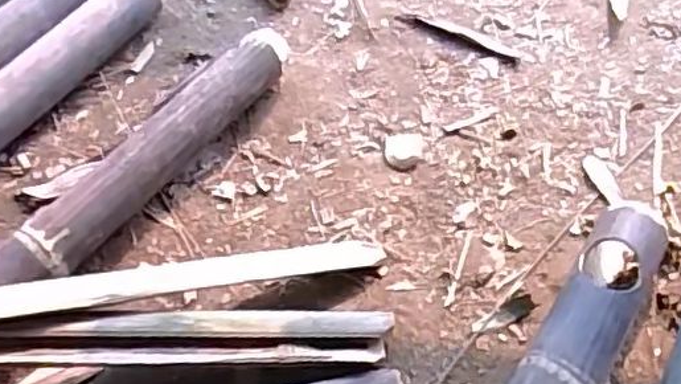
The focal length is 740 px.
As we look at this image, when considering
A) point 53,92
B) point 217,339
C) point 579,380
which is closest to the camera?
point 579,380

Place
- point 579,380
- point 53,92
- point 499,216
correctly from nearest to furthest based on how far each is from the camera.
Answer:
1. point 579,380
2. point 499,216
3. point 53,92

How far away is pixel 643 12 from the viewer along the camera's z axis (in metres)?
0.93

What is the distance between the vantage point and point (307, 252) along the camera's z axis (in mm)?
725

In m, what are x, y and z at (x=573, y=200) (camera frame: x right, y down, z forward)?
(0.250, 0.009, 0.772)

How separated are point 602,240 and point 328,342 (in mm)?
273

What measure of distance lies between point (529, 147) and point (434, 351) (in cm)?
26.2

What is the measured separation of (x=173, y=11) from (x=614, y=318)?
25.72 inches

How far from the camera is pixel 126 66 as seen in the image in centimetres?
91.9

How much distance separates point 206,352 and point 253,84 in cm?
30.4

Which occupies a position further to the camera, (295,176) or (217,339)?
(295,176)

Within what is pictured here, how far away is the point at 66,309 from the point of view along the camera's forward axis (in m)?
0.66

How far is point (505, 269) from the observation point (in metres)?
0.73

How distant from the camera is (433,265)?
74.4 cm

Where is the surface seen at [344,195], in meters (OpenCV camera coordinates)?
(0.006, 0.003, 0.800)

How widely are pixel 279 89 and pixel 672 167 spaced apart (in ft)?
1.52

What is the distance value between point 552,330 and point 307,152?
1.108 feet

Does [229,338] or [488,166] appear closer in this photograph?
[229,338]

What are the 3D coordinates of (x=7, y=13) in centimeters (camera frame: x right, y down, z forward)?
(-37.7, -20.4, 86.5)

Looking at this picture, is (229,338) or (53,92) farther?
(53,92)

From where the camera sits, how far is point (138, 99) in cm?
89.4

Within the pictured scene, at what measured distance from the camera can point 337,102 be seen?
87.3cm

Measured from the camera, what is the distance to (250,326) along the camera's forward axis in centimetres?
67.2
